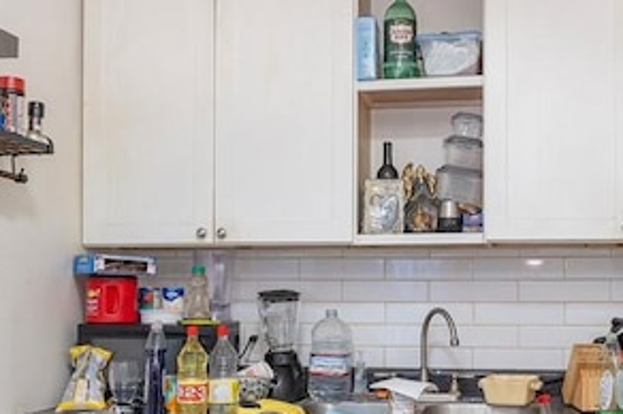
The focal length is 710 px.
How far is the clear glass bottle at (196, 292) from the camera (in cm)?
241.4
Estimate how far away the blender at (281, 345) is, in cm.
242.6
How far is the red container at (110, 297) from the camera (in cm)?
230.9
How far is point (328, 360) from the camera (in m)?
2.375
